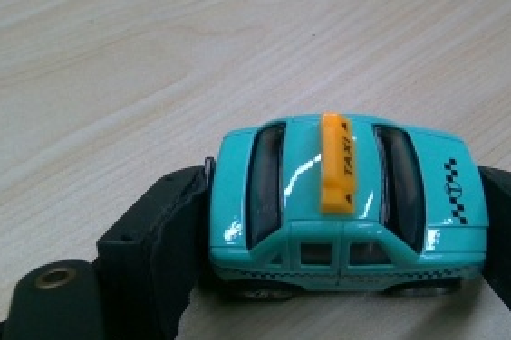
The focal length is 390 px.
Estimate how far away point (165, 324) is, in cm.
6.9
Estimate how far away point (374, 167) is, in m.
0.075
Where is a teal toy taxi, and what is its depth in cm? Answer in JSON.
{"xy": [345, 205], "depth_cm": 6.9}
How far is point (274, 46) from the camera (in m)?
0.140
